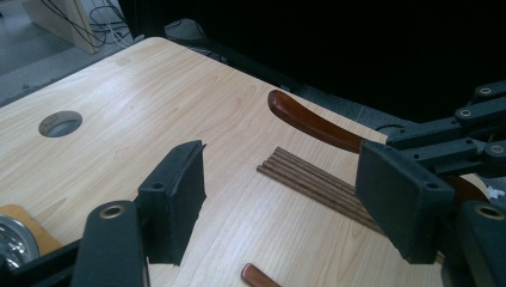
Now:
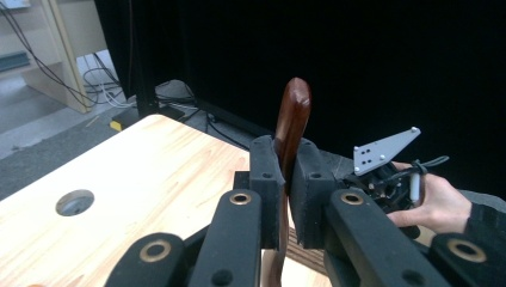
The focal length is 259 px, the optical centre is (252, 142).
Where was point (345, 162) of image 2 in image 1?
[366, 112]
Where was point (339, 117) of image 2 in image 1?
[365, 60]
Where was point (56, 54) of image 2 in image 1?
out of view
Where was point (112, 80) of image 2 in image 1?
[120, 19]
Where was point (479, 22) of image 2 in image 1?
out of view
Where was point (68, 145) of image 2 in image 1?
hidden
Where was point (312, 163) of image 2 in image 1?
on the gripper
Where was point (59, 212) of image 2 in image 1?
[42, 133]
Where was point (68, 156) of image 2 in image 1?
hidden
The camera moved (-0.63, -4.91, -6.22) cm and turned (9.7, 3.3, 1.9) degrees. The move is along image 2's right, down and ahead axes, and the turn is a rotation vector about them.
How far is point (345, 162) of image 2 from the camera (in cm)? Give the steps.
In image 1: (366, 112)
Lens distortion: small
Corrected for the turn = (366, 112) rotated by (-9.7, -3.3, -1.9) degrees = (348, 153)
Shift in y = 153 - 162 = -9 px, too small to triangulate
Depth by eye: about 147.3 cm
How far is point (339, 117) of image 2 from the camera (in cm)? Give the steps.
In image 1: (365, 60)
Lens distortion: small
Corrected for the turn = (365, 60) rotated by (-9.7, -3.3, -1.9) degrees = (342, 104)
Shift in y = 104 - 117 = -13 px
Pixels from centre = 104 - 142 = -38 px
Depth = (focal length * move down - pixels from centre * move ahead) / shift = (259 * (-4.91) - (-38) * (-6.22)) / (-13) = (-1271.69 - 236.36) / (-13) = -1508.05 / (-13) = 116.0 cm
